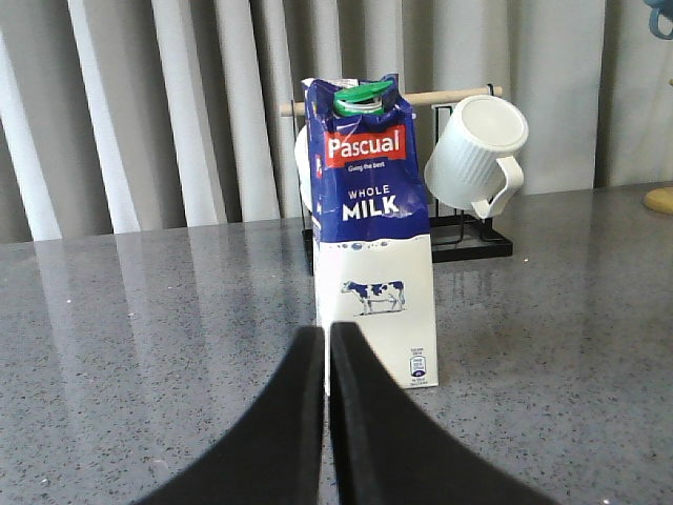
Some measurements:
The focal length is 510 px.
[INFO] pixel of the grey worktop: (127, 317)
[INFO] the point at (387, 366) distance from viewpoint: 331 mm
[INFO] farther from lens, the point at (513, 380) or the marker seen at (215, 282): not in this picture
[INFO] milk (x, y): (373, 225)
